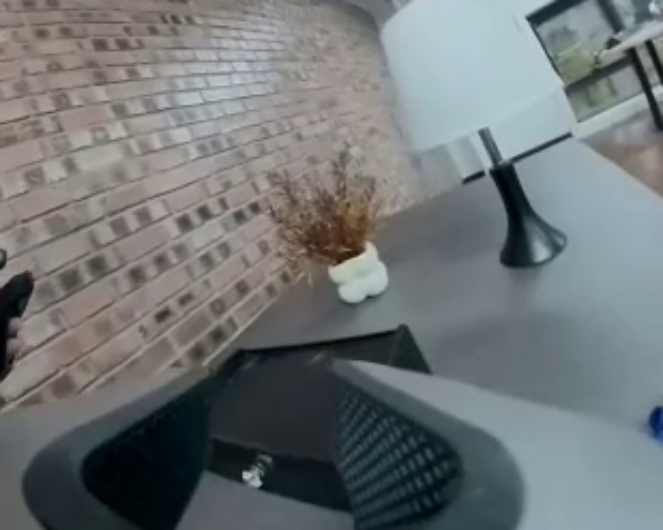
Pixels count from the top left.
Question: Tell me the distance from the viewpoint to the spot at (483, 50). In mm, please. Roughly is fine.
Answer: Its depth is about 294mm.

Question: Now determine: the spot at (387, 189) or the spot at (177, 305), which is farther from the camera?
Answer: The farther one is the spot at (387, 189).

Question: depth from camera for the spot at (277, 284)
In mm, please. Roughly is fine.
Answer: Looks like 1022mm.

Question: Distance, the spot at (187, 52) to the spot at (387, 189)? In mm, please. Roughly is fine.
Answer: 1291mm

Question: Can you tell how far the spot at (170, 194) is from the camera? In mm, please. Roughly is fine.
Answer: 777mm, roughly.

Question: For the log: distance between the spot at (123, 329) and the spot at (177, 305)? In mm, please. Roughly is fine.
Answer: Approximately 146mm.

Question: The spot at (187, 52) vs the spot at (123, 329): is the first one farther from the camera?
Answer: Yes.

